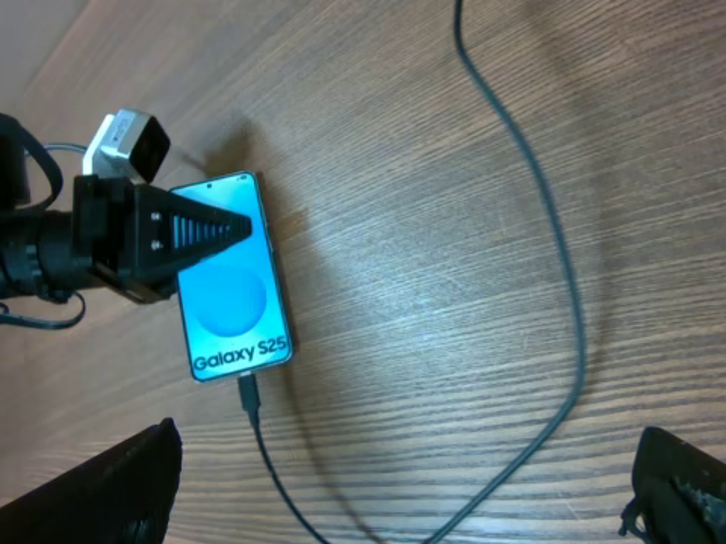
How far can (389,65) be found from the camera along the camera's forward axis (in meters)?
0.299

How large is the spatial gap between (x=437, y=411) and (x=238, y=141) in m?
0.262

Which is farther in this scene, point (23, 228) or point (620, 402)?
point (23, 228)

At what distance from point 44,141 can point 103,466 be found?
73.0 cm

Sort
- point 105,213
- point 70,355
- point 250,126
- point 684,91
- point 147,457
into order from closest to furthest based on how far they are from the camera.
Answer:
1. point 147,457
2. point 684,91
3. point 105,213
4. point 250,126
5. point 70,355

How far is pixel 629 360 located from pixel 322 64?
26.7 cm

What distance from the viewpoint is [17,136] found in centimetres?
35.6

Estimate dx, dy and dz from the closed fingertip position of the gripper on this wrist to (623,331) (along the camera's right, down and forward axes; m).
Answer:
(0.107, -0.008, 0.111)

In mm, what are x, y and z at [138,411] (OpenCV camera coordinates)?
(-210, 132, 480)

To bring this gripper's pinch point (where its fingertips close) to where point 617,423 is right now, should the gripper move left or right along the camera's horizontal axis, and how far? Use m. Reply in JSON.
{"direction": "right", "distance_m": 0.104}

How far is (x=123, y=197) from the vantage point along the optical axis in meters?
0.332

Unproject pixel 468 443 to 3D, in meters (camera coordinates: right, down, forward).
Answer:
(0.056, 0.090, 0.254)

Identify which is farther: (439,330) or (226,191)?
(226,191)

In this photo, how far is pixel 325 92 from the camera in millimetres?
335

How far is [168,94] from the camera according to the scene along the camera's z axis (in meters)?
0.471

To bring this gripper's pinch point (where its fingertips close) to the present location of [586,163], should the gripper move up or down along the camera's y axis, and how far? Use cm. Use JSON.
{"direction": "up", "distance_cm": 8.5}

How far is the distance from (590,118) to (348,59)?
0.169 m

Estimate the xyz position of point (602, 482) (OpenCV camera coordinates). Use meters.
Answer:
(0.107, 0.094, 0.209)

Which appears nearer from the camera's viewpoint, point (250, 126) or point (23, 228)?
point (23, 228)

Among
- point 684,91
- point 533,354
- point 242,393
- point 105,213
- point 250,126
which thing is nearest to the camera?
point 684,91

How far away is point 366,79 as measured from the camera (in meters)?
0.311

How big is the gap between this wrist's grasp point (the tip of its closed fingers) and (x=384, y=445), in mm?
207

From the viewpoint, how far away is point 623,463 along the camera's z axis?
204 millimetres

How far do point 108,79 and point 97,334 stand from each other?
27.7 centimetres

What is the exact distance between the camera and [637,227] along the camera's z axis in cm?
20.4

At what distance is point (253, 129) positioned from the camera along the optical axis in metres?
0.385

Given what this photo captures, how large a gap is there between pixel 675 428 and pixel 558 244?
9.3cm
